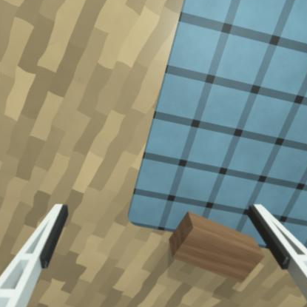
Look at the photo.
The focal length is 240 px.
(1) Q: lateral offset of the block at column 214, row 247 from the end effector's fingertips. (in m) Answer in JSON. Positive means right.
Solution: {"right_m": 0.072}
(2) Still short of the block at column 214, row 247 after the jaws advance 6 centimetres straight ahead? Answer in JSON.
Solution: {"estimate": true}
